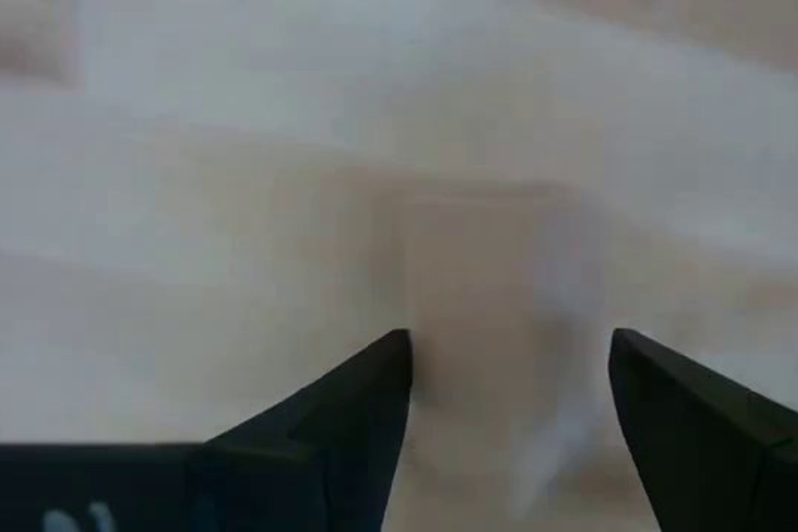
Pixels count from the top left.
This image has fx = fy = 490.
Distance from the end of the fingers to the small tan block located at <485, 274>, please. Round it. about 2 cm
